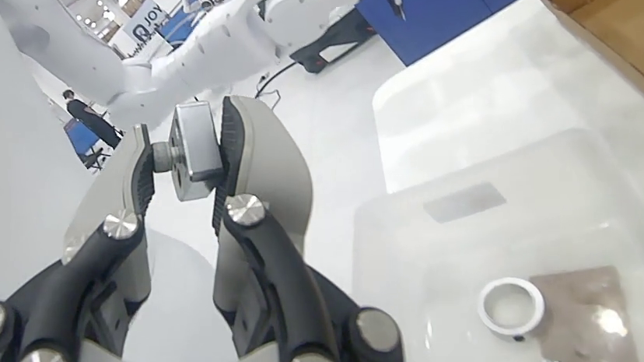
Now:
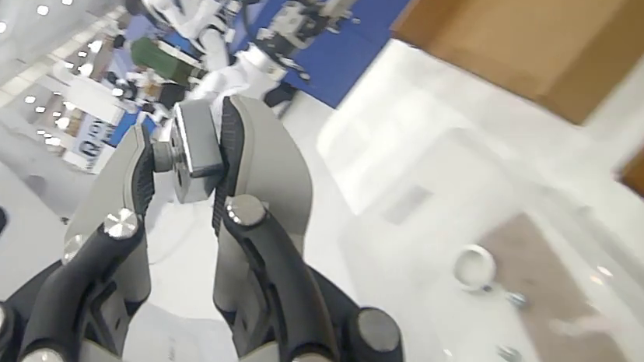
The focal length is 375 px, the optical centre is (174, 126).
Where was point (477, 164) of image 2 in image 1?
[585, 186]
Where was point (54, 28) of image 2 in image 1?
out of view
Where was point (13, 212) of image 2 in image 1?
out of view
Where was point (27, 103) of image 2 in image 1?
out of view
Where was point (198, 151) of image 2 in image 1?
moved
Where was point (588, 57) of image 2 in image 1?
out of view
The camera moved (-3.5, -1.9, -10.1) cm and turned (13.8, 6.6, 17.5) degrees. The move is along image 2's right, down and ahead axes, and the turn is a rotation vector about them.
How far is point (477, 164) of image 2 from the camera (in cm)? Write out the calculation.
Same point in image 1: (585, 186)
Lens distortion: too large to triangulate
Depth by eye ≈ 41.0 cm
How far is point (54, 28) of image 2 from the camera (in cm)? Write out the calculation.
Same point in image 1: out of view, so can't triangulate
Depth by eye ≈ 678.3 cm
